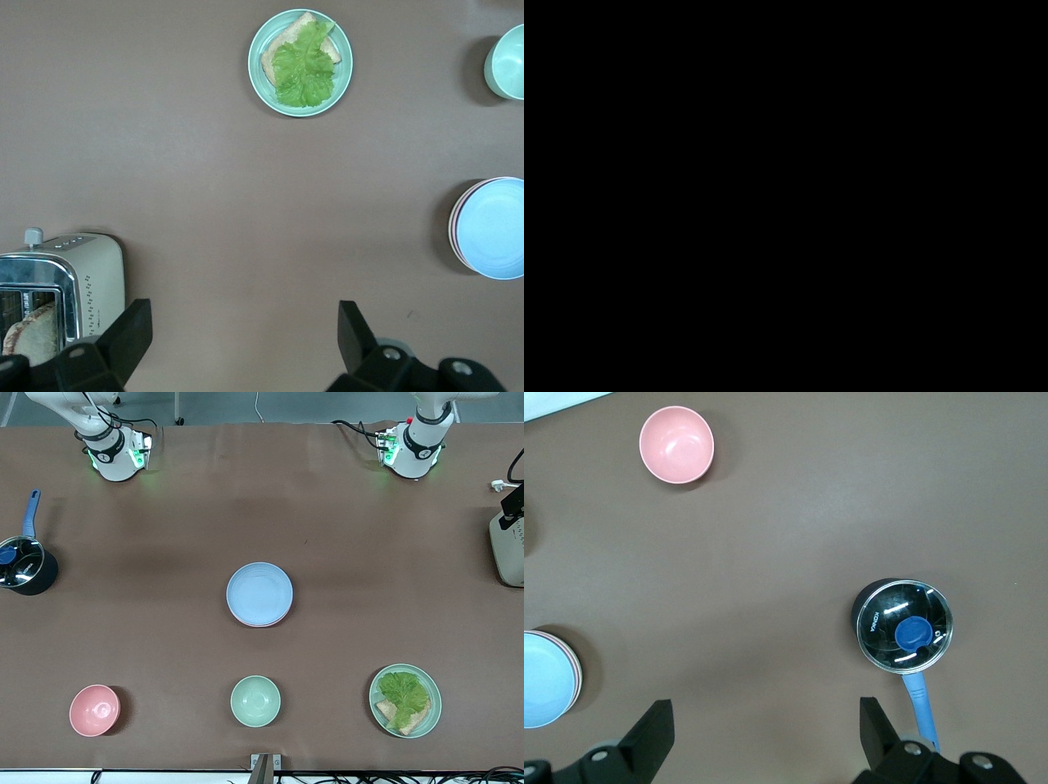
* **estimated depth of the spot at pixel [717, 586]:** 64.7 centimetres
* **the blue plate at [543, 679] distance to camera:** 65.3 centimetres
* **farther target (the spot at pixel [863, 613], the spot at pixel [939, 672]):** the spot at pixel [939, 672]
